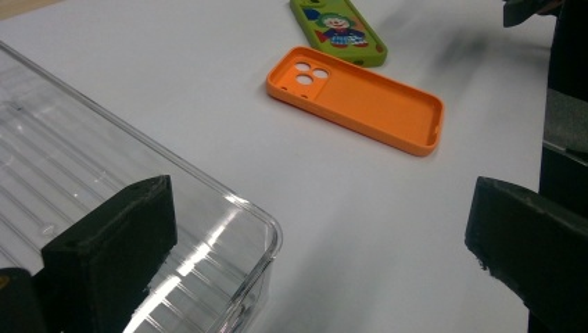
Question: If I'm looking through this camera, how far away is the orange case at (361, 104)?
Answer: 10.5 inches or so.

Question: Quick one: depth of the green case at (340, 32)?
Answer: About 12.8 inches from the camera.

Question: From the camera's point of view, which is nearer: the surface at (339, 280) or the surface at (443, 21)?
Answer: Closer: the surface at (339, 280)

